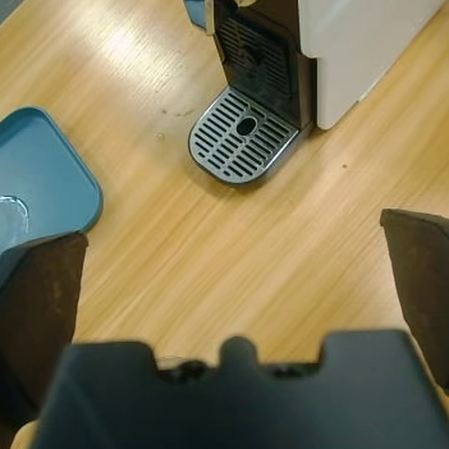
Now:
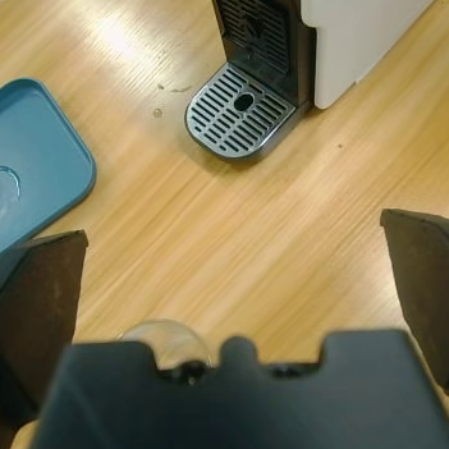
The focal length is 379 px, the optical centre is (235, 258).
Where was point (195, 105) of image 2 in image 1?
[197, 131]
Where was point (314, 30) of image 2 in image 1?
[314, 60]
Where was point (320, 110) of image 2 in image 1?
[323, 131]
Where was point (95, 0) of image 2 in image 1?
[96, 23]
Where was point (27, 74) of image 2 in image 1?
[31, 102]
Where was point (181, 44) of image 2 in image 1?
[181, 66]
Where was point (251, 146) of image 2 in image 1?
[255, 171]
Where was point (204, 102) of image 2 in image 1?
[206, 128]
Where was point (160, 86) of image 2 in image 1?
[163, 110]
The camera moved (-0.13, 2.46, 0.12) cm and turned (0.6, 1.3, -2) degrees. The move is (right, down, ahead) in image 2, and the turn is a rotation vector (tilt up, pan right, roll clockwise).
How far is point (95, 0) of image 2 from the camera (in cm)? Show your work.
In image 1: (96, 23)
Lens distortion: small
Without the rotation = (96, 23) rotated by (-0.6, -1.3, 2) degrees = (95, 22)
Parallax in y = 22 − 0 = 22 px
Pixels from centre = 22 − 258 = -236 px
Depth = (focal length × move down − pixels from centre × move ahead) ÷ parallax = (379 × 2.46 − (-236) × 0.12) ÷ 22 = (932.34 − (-28.32)) ÷ 22 = 960.66 ÷ 22 = 43.7 cm
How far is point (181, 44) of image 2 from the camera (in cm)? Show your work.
In image 1: (181, 66)
Lens distortion: small
Without the rotation = (181, 66) rotated by (-0.6, -1.3, 2) degrees = (179, 68)
Parallax in y = 68 − 44 = 24 px
Pixels from centre = 68 − 258 = -190 px
Depth = (focal length × move down − pixels from centre × move ahead) ÷ parallax = (379 × 2.46 − (-190) × 0.12) ÷ 24 = (932.34 − (-22.8)) ÷ 24 = 955.14 ÷ 24 = 39.8 cm
